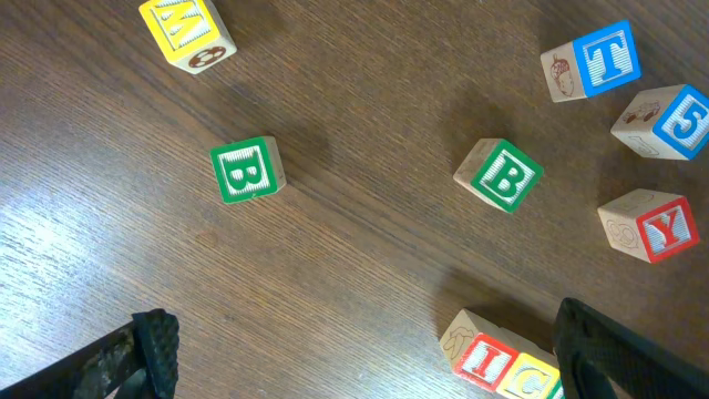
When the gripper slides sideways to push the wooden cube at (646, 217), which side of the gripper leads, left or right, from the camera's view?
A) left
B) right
B
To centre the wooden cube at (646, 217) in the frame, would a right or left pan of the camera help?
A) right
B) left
A
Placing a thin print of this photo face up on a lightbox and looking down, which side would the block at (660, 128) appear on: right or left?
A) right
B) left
A
